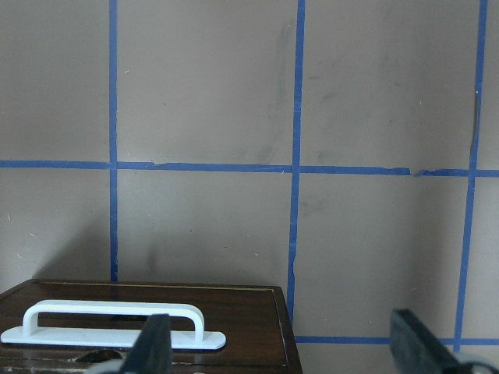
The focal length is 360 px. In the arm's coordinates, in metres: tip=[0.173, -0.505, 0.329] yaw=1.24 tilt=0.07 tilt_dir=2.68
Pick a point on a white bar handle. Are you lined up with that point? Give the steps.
White bar handle: pixel (122, 308)
Going straight down, the gripper lands at: (260, 223)
Offset right in the picture ≈ -0.133 m
Offset up in the picture ≈ -0.054 m
Picture right, in the arm's axes = (cos(yaw), sin(yaw)) = (cos(1.24), sin(1.24)) = (0.325, 0.946)
Picture up, in the arm's axes = (-sin(yaw), cos(yaw)) = (-0.946, 0.325)
Move = offset right × picture right + offset up × picture up = -0.133 × (0.325, 0.946) + (-0.054) × (-0.946, 0.325) = (0.008, -0.143) m
New position = tip + move = (0.173, -0.505) + (0.008, -0.143) = (0.181, -0.648) m
Length of the move = √(0.008² + (-0.143)²) = 0.143 m
Lined up (within 0.02 m)? 0.143 ≥ 0.02, so no
